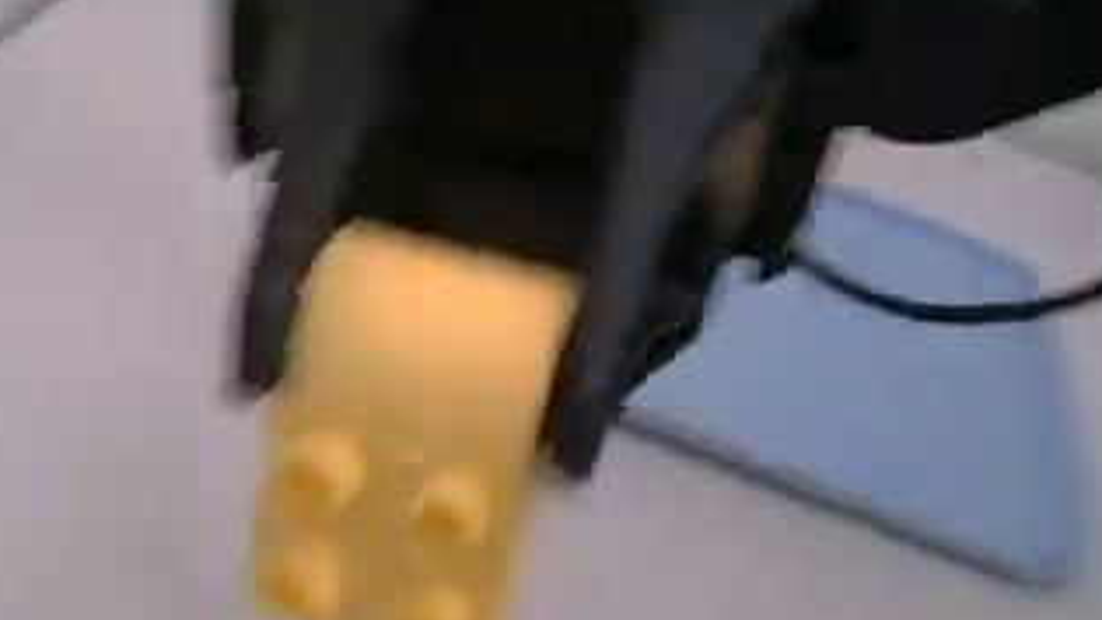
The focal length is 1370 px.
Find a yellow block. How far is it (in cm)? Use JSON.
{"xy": [421, 453], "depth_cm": 15.5}
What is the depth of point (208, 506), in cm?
49.1
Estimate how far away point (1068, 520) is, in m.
0.602
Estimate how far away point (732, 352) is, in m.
0.637
